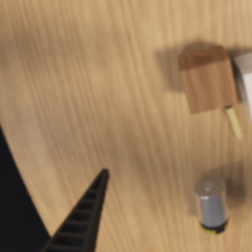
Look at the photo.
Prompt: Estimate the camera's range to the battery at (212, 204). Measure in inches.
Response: The battery at (212, 204) sits about 11.9 in away.

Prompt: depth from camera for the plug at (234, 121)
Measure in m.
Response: About 0.279 m.

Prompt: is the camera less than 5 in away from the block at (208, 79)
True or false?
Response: false

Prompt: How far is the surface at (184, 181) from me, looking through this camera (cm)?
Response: About 33.2 cm.

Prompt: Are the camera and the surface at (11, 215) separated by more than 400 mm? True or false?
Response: true

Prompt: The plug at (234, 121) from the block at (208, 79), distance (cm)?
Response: 7.0 cm

